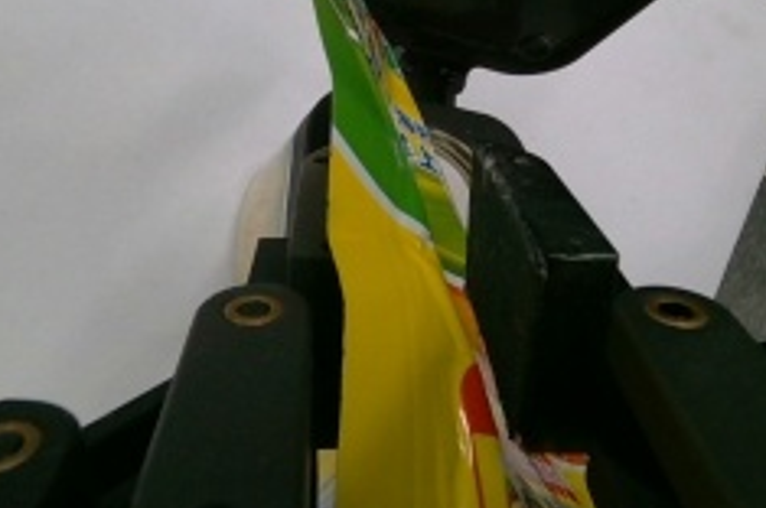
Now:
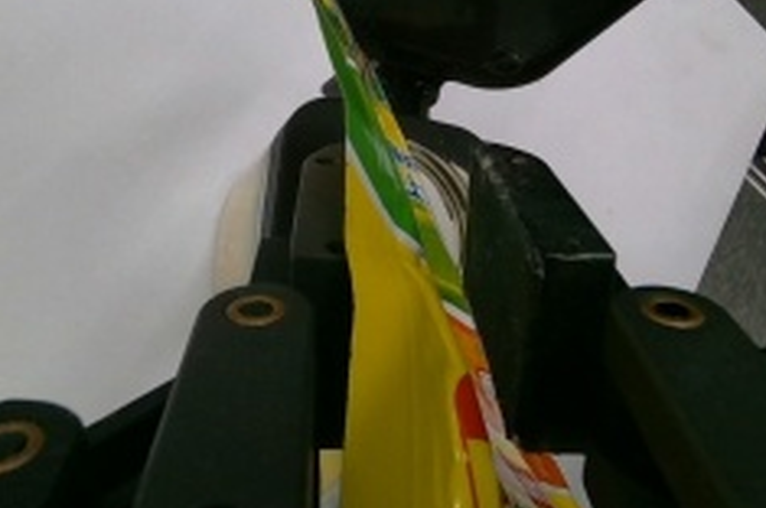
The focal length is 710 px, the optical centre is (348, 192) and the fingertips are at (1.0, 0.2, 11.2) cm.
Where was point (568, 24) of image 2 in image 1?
[604, 4]
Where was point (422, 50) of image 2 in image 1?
[449, 35]
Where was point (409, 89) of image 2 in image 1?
[434, 76]
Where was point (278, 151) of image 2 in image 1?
[302, 142]
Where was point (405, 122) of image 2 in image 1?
[430, 110]
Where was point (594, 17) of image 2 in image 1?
out of view
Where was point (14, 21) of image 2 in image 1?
[22, 14]
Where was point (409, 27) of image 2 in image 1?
[436, 11]
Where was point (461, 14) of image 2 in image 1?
out of view
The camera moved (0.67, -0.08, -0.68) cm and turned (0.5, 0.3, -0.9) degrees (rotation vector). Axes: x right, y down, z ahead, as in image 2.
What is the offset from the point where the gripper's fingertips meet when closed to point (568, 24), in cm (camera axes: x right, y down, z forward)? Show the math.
In image 1: (604, 4)
Lens distortion: small
Without the rotation = (604, 4) rotated by (-0.5, -0.3, 0.9) degrees = (602, 15)
Parallax in x = 602 - 568 = 34 px
Pixels from centre = 602 - 348 = 254 px
Depth = (focal length × move right - pixels from centre × move ahead) / parallax = (710 × 0.67 - 254 × (-0.68)) / 34 = (475.7 - (-172.72)) / 34 = 648.42 / 34 = 19.1 cm
Right of the camera = (x - centre x) × depth / focal length = (568 - 348) × 19.1 / 710 = 5.9 cm
Down from the camera = (y - centre y) × depth / focal length = (24 - 192) × 19.1 / 710 = -4.5 cm
Offset = (right, down, depth) - fingertips = (5.9, -4.5, 19.1) - (1.0, 0.2, 11.2) = (4.9, -4.7, 7.9) cm
Between the fingers? no
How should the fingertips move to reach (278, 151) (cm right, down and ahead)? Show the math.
In image 1: (302, 142)
Lens distortion: small
Without the rotation = (302, 142) rotated by (-0.5, -0.3, 0.9) degrees = (299, 147)
Parallax in x = 299 - 278 = 21 px
Pixels from centre = 299 - 348 = -49 px
Depth = (focal length × move right - pixels from centre × move ahead) / parallax = (710 × 0.67 - (-49) × (-0.68)) / 21 = (475.7 - 33.32) / 21 = 442.38 / 21 = 21.1 cm
Right of the camera = (x - centre x) × depth / focal length = (278 - 348) × 21.1 / 710 = -2.1 cm
Down from the camera = (y - centre y) × depth / focal length = (151 - 192) × 21.1 / 710 = -1.2 cm
Offset = (right, down, depth) - fingertips = (-2.1, -1.2, 21.1) - (1.0, 0.2, 11.2) = (-3.1, -1.4, 9.9) cm
Between the fingers? no
